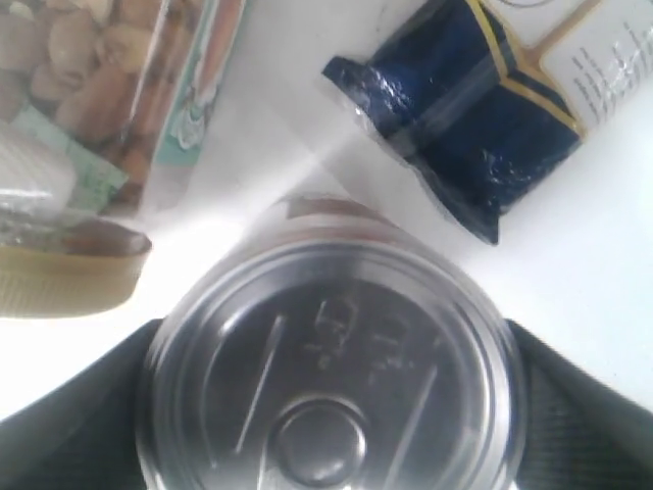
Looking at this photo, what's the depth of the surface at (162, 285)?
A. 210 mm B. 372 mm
A. 210 mm
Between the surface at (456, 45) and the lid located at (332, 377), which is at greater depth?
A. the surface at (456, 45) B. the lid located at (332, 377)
A. the surface at (456, 45)
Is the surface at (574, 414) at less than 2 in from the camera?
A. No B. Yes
A. No
